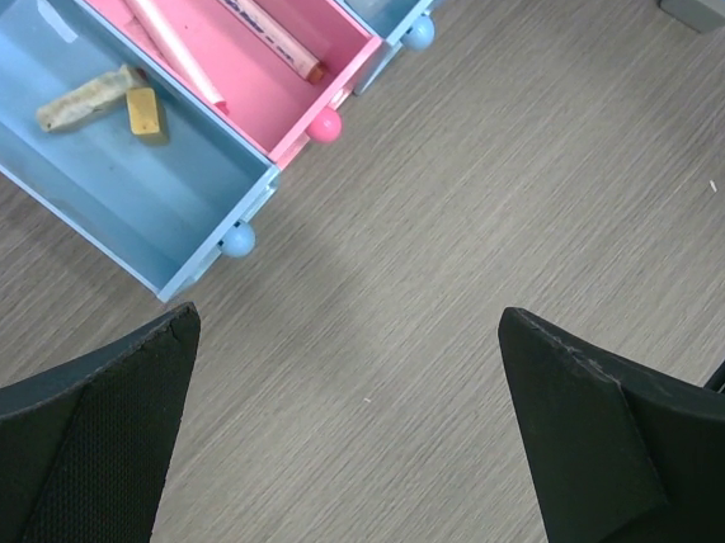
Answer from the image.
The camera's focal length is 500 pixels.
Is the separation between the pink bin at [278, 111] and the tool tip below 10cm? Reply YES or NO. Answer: NO
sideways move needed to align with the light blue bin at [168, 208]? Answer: 10.3cm left
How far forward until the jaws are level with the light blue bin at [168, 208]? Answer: 11.2cm
